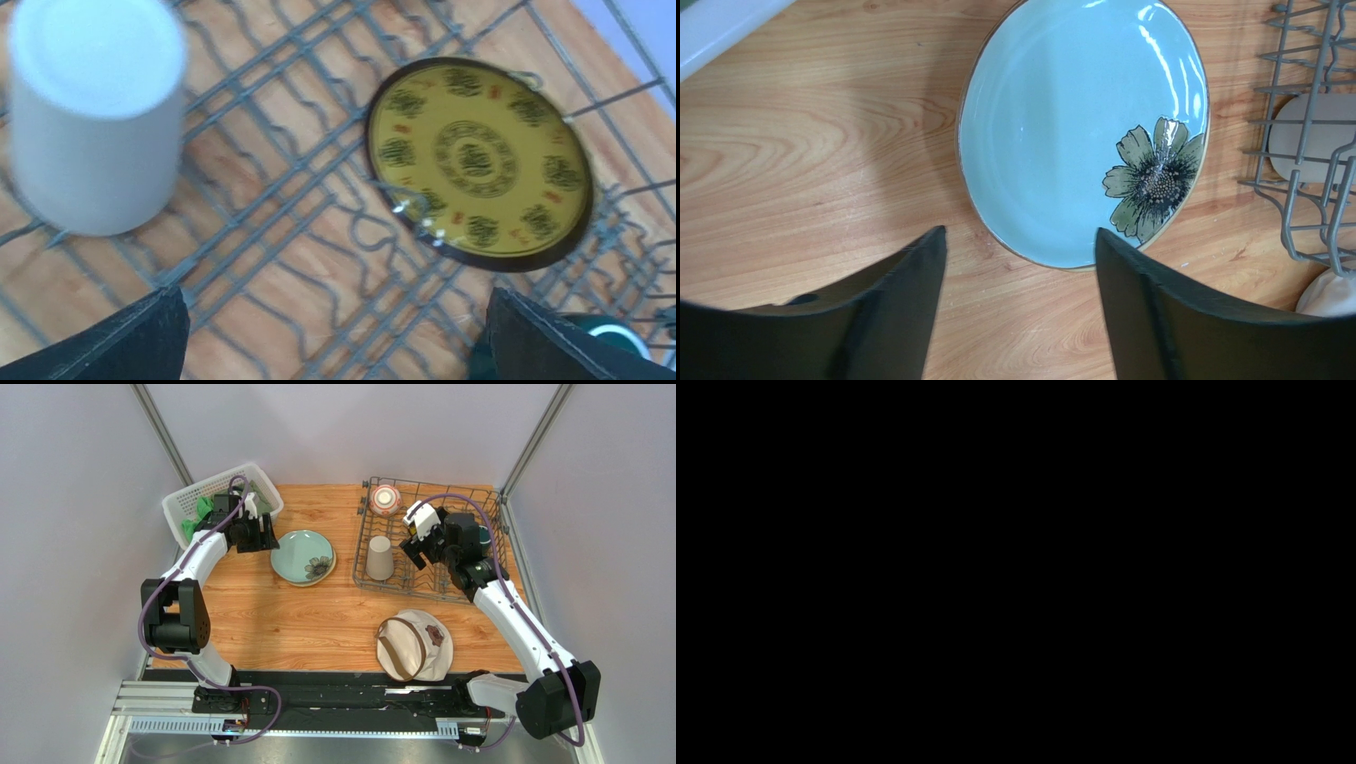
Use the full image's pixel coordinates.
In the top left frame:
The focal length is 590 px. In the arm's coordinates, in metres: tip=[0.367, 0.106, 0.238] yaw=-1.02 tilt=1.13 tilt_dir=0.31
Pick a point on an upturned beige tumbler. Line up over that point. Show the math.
Upturned beige tumbler: pixel (96, 98)
Where the gripper would land: (176, 328)
Offset right in the picture: about -0.057 m
Offset up in the picture: about 0.075 m
Picture right, in the arm's axes = (cos(yaw), sin(yaw)) = (cos(-1.02), sin(-1.02)) = (0.523, -0.852)
Picture up, in the arm's axes = (-sin(yaw), cos(yaw)) = (0.852, 0.523)
Move = offset right * picture right + offset up * picture up = -0.057 * (0.523, -0.852) + 0.075 * (0.852, 0.523) = (0.034, 0.088) m
New position = tip + move = (0.367, 0.106) + (0.034, 0.088) = (0.401, 0.194) m
Distance to move = sqrt(0.034^2 + 0.088^2) = 0.094 m
Lined up to begin with (within 0.02 m)? 0.094 >= 0.02, so no
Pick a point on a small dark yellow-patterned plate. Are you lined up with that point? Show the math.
Small dark yellow-patterned plate: pixel (477, 161)
Where the gripper would land: (176, 328)
Offset right in the picture: about 0.161 m
Offset up in the picture: about 0.100 m
Picture right, in the arm's axes = (cos(yaw), sin(yaw)) = (cos(-1.02), sin(-1.02)) = (0.523, -0.852)
Picture up, in the arm's axes = (-sin(yaw), cos(yaw)) = (0.852, 0.523)
Move = offset right * picture right + offset up * picture up = 0.161 * (0.523, -0.852) + 0.100 * (0.852, 0.523) = (0.169, -0.085) m
New position = tip + move = (0.367, 0.106) + (0.169, -0.085) = (0.536, 0.021) m
Distance to move = sqrt(0.169^2 + (-0.085)^2) = 0.189 m
Lined up (within 0.02 m)? 0.189 >= 0.02, so no
